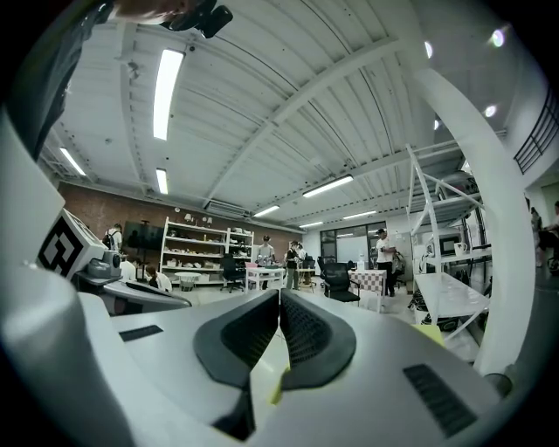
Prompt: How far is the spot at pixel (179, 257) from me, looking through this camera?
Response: approximately 3454 millimetres

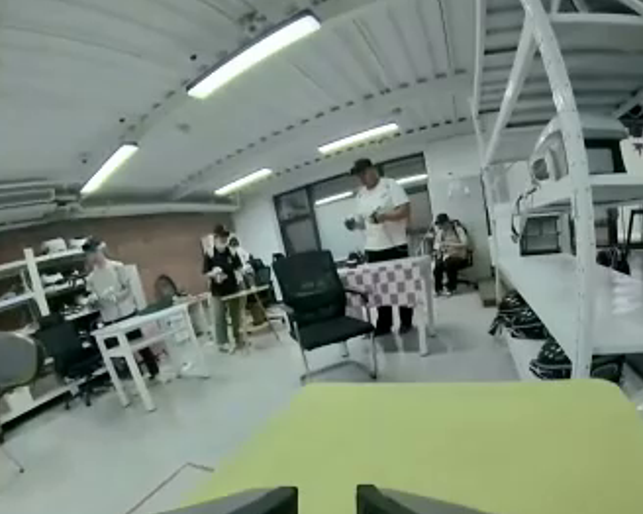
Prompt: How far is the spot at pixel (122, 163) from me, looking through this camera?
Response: approximately 3726 millimetres

